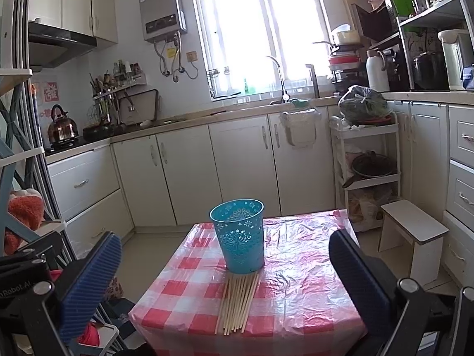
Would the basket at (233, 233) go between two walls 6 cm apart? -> Nope
